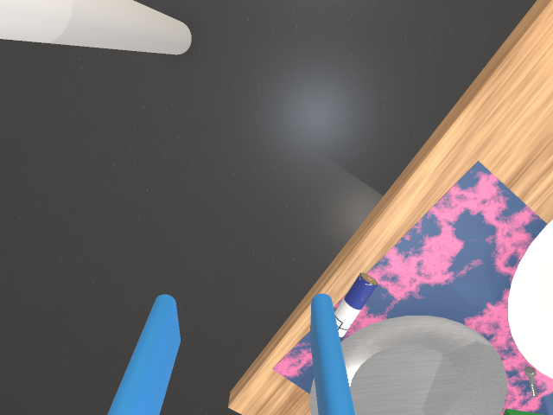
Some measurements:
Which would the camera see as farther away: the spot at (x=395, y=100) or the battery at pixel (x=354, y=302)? spot at (x=395, y=100)
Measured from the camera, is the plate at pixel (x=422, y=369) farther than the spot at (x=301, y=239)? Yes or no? No
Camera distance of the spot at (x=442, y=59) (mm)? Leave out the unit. 1180
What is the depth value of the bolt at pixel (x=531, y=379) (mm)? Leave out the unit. 470
